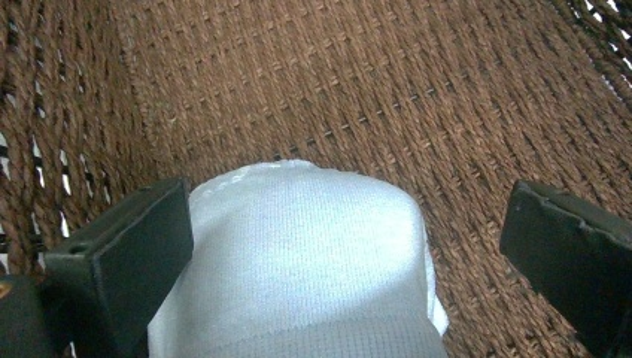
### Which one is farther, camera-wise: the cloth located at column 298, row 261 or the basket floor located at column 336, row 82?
The basket floor.

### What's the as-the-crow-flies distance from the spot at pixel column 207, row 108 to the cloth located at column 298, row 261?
13.5 centimeters.

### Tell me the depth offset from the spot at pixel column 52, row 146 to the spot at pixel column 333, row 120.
7.3 centimeters.

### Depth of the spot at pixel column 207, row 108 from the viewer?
19.4 centimeters.

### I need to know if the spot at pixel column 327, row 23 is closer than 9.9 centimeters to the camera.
No.

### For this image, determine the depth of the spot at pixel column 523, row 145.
17.4 centimeters.

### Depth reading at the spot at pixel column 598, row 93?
17.6 centimeters.

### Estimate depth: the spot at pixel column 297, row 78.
19.3 centimeters.

